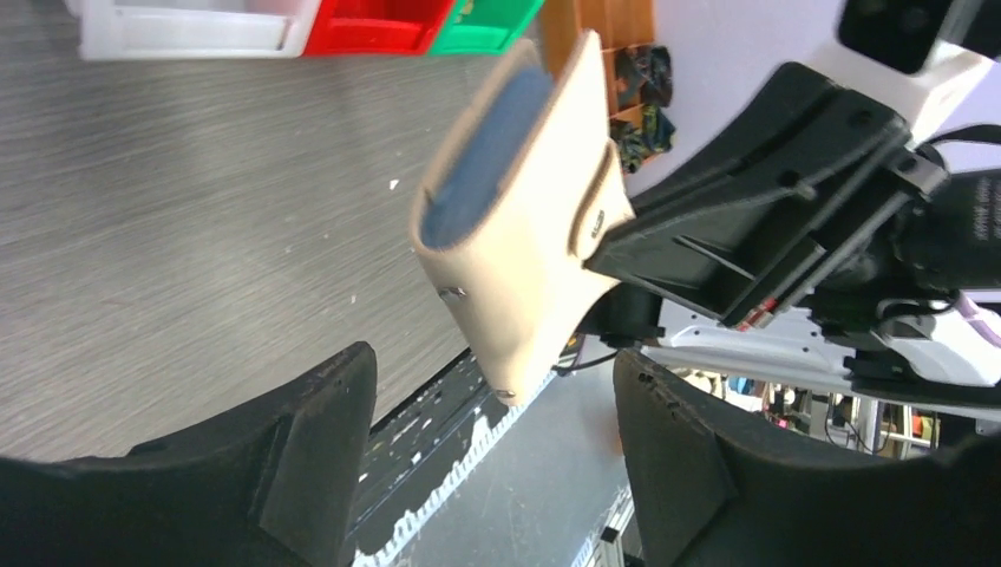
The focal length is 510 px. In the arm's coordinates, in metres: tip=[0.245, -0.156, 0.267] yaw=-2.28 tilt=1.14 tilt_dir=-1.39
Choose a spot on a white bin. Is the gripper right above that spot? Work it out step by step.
White bin: pixel (130, 28)
Spot straight below the gripper: (491, 347)
Gap right in the image: about -0.016 m
Gap up in the image: about 0.134 m
Image right, in the arm's axes = (cos(yaw), sin(yaw)) = (cos(-2.28), sin(-2.28)) = (-0.651, -0.759)
Image up, in the arm's axes = (-sin(yaw), cos(yaw)) = (0.759, -0.651)
Move = gap right * image right + gap up * image up = -0.016 * (-0.651, -0.759) + 0.134 * (0.759, -0.651) = (0.112, -0.075) m
Target = tip + move = (0.245, -0.156) + (0.112, -0.075) = (0.357, -0.231) m
Length of the move = sqrt(0.112^2 + (-0.075)^2) = 0.135 m
Lined up (within 0.02 m)? 0.135 >= 0.02, so no
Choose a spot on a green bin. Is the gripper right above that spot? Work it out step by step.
Green bin: pixel (484, 26)
Spot straight below the gripper: (491, 347)
Gap right in the image: about 0.258 m
Gap up in the image: about 0.224 m
Image right, in the arm's axes = (cos(yaw), sin(yaw)) = (cos(-2.28), sin(-2.28)) = (-0.651, -0.759)
Image up, in the arm's axes = (-sin(yaw), cos(yaw)) = (0.759, -0.651)
Move = gap right * image right + gap up * image up = 0.258 * (-0.651, -0.759) + 0.224 * (0.759, -0.651) = (0.002, -0.342) m
Target = tip + move = (0.245, -0.156) + (0.002, -0.342) = (0.247, -0.498) m
Length of the move = sqrt(0.002^2 + (-0.342)^2) = 0.342 m
Lined up (within 0.02 m)? 0.342 >= 0.02, so no
